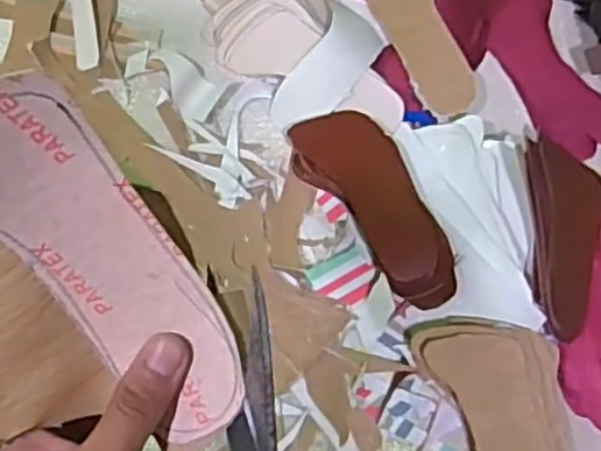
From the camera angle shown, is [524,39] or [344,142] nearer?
[344,142]

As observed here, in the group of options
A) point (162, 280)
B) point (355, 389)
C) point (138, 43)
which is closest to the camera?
point (162, 280)

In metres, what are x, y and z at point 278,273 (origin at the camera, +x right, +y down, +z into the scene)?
(-0.019, 0.042, 0.686)

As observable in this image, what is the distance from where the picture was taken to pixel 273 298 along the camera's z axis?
0.676 meters

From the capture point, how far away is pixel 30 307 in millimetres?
281

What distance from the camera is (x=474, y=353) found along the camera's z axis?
0.645 meters

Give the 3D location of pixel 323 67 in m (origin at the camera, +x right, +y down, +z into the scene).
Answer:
(0.021, -0.150, 0.732)

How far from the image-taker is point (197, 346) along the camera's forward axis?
11.58 inches

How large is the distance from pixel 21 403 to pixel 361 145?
47.3cm

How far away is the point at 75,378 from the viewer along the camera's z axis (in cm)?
29.4

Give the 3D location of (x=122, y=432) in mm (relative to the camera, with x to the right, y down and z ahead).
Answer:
(-63, 74, 276)

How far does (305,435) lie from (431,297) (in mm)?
157

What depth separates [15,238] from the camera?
26.8 cm

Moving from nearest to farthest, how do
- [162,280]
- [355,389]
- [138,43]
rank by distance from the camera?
[162,280]
[355,389]
[138,43]

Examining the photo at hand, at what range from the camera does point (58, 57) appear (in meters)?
0.723

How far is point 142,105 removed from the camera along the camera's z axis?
0.727 metres

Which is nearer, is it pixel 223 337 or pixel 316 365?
pixel 223 337

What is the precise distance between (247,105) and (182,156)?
0.080m

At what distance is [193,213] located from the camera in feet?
2.294

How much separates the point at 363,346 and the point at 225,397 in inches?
15.54

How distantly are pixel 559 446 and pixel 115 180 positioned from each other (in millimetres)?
507

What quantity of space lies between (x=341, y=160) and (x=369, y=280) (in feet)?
0.362

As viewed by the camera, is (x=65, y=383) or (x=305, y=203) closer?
(x=65, y=383)
